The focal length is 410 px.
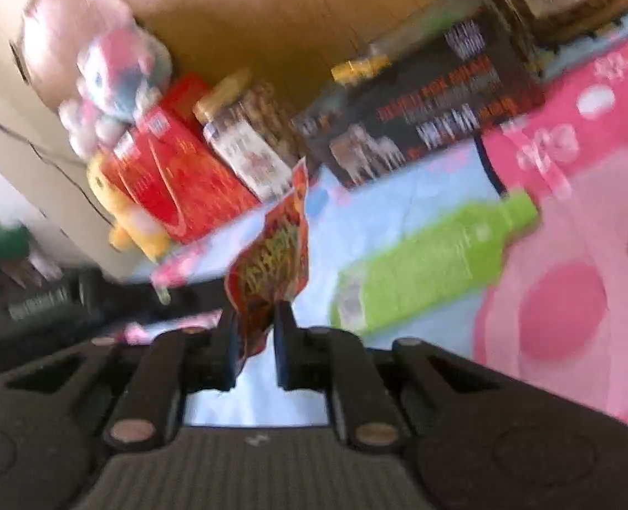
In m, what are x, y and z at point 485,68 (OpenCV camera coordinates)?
(0.126, -0.126, 0.254)

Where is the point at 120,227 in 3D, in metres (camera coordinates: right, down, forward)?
(-0.368, -0.048, 0.729)

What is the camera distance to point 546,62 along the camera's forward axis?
28.6 centimetres

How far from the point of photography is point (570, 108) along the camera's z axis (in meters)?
0.23

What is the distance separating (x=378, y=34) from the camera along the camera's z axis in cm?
47.2

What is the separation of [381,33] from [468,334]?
0.42 metres

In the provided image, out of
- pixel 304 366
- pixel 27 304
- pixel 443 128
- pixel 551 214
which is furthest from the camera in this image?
pixel 443 128

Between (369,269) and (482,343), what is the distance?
0.11 meters

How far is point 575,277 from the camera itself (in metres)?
0.17

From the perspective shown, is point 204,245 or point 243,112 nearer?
point 243,112

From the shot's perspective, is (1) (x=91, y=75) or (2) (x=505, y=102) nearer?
(2) (x=505, y=102)

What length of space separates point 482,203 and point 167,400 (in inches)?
9.04

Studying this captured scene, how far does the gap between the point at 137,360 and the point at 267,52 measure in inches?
21.68

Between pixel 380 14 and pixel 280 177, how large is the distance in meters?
0.25

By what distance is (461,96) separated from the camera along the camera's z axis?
27.8 cm

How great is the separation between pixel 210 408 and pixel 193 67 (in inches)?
20.30

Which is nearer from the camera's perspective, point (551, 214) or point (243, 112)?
point (551, 214)

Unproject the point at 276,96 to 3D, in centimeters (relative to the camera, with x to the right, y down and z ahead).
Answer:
(-4.5, -20.0, 49.4)

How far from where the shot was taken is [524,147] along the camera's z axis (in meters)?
0.25

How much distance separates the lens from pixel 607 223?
0.17m

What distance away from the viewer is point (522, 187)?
0.736 ft

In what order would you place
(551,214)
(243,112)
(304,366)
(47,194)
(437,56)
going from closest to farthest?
(304,366), (551,214), (437,56), (243,112), (47,194)

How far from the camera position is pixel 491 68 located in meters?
0.25
